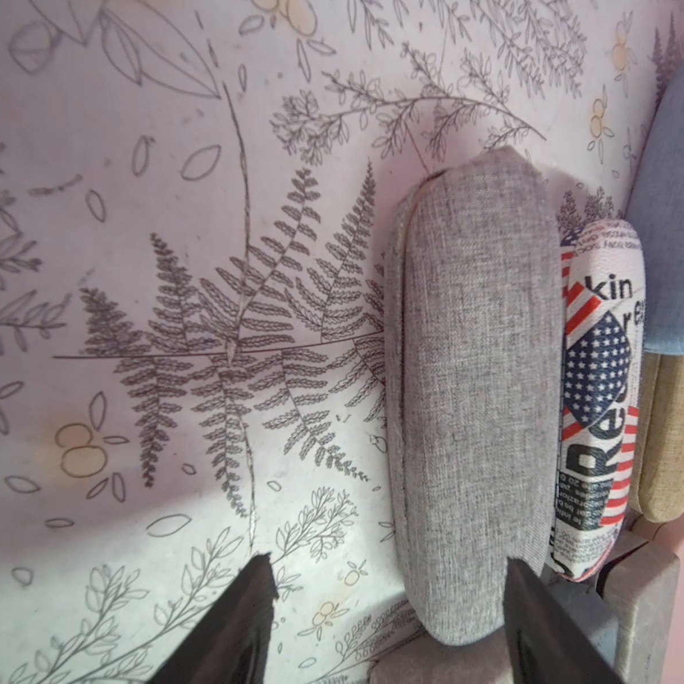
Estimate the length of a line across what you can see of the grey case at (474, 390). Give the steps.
Real size ≈ 15.8 cm
Edge pixels: (474, 158), (474, 642)
Apparent size = 642 - 158 = 484 px
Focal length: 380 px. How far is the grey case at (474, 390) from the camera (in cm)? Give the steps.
Depth = focal length × real size / apparent size = 380 × 15.8 / 484 = 12.4 cm
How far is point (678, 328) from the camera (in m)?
0.176
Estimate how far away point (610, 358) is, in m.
0.154
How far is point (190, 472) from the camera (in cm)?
10.8
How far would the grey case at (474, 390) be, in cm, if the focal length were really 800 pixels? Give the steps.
Depth = focal length × real size / apparent size = 800 × 15.8 / 484 = 26.1 cm
